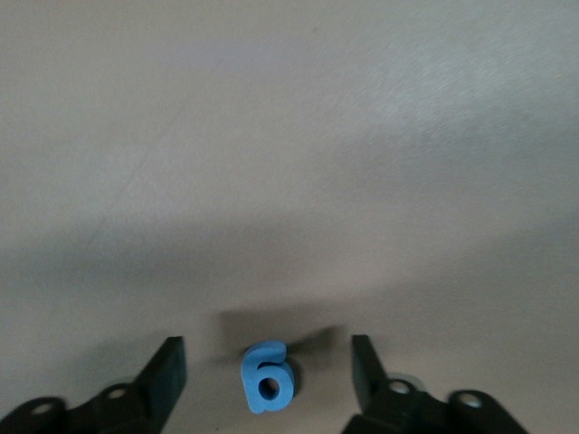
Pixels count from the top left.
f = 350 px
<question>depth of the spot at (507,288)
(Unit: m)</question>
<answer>0.164 meters.</answer>
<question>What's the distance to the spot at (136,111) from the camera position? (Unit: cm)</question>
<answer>16.1 centimeters.</answer>
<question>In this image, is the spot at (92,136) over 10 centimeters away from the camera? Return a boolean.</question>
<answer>True</answer>
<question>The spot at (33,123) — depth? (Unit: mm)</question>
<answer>163 millimeters.</answer>
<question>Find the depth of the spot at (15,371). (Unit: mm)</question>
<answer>180 millimeters.</answer>
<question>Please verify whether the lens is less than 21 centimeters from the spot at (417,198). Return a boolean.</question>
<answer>True</answer>
